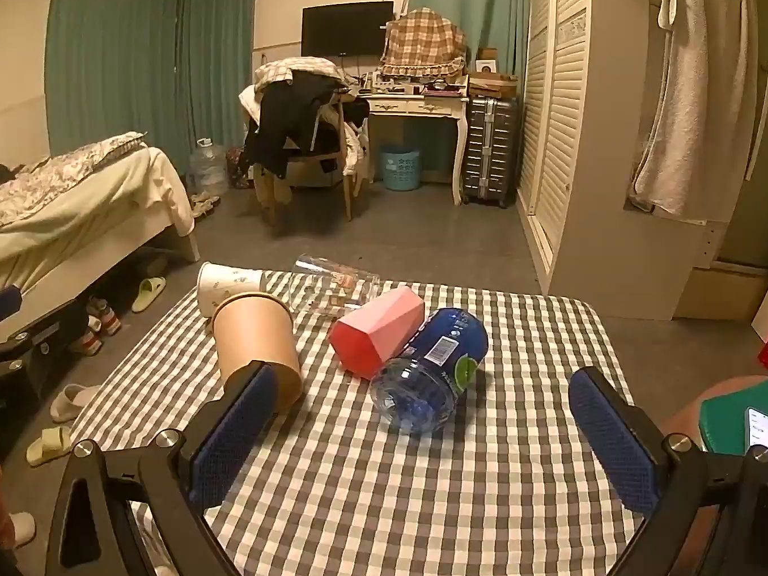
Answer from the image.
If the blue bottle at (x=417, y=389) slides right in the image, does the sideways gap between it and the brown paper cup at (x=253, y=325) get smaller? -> no
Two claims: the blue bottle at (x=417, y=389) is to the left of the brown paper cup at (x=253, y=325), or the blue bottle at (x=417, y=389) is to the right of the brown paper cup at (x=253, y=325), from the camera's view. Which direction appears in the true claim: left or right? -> right
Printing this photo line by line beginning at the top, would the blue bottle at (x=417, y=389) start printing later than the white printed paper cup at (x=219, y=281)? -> yes
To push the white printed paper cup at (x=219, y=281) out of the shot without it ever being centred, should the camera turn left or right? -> right
